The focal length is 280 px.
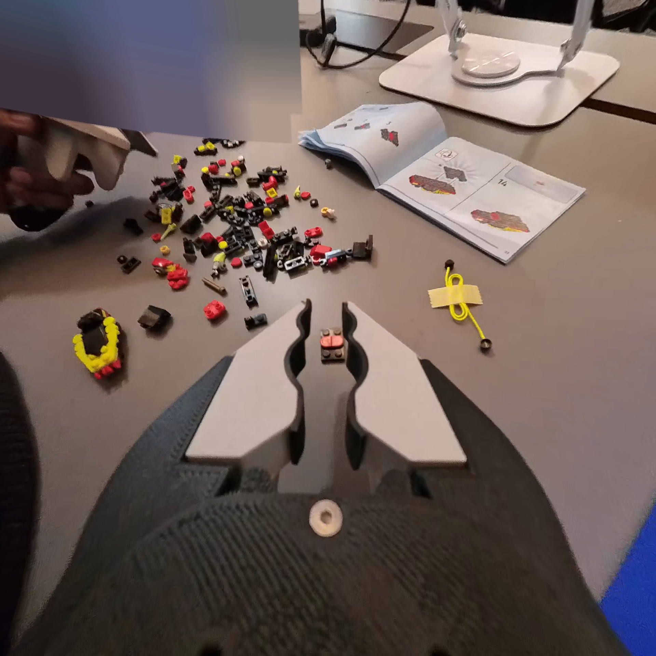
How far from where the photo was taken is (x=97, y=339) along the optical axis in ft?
0.658

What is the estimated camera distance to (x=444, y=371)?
17.2 cm

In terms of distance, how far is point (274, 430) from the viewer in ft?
0.228

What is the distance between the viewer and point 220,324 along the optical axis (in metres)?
0.212

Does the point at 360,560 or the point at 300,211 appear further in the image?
the point at 300,211

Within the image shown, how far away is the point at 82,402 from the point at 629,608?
0.313 m

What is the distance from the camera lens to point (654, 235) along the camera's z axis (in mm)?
197

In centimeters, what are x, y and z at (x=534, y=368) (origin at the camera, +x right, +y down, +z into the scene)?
(12.4, 2.4, 16.5)

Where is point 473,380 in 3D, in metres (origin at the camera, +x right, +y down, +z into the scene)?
(0.088, 0.032, 0.167)

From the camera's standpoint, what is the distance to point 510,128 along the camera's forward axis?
279 mm

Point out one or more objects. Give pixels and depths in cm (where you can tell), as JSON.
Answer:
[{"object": "half-built yellow-rimmed model", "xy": [99, 342], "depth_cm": 19.9}, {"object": "taped yellow cord", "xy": [455, 296]}, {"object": "open booklet", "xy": [443, 177], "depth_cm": 25.2}, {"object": "grey table", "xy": [532, 354], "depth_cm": 16.9}]

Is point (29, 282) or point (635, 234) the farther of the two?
point (29, 282)

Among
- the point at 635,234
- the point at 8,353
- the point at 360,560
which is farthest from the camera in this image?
the point at 8,353

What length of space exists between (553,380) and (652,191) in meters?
0.192

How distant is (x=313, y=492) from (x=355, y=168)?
0.947 ft

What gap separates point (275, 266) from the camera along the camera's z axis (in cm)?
23.3

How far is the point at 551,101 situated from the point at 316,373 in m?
0.369

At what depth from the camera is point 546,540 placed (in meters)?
0.051
